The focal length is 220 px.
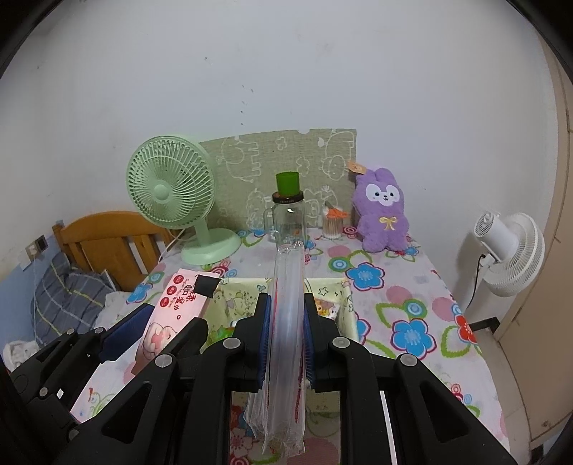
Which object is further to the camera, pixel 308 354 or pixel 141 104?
pixel 141 104

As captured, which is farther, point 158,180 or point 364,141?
point 364,141

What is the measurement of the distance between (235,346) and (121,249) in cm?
92.2

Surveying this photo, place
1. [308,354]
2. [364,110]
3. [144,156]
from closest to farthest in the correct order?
[308,354] < [144,156] < [364,110]

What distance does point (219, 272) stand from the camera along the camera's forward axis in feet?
1.597

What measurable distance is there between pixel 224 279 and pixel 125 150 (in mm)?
636

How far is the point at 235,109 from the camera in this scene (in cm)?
49.4

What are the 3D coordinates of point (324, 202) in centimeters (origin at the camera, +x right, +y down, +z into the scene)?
(11.3, -12.1, 60.6)

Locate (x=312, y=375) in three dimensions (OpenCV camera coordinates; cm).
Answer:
(1.0, 4.6, 6.7)

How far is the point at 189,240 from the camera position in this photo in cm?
59.5

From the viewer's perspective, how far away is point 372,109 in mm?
462

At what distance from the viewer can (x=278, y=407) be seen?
0.076 meters

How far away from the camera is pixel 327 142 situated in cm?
52.3

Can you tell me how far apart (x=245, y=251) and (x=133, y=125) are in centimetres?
56.3

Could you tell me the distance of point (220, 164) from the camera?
0.574 meters

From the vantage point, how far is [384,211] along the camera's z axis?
1.555 ft
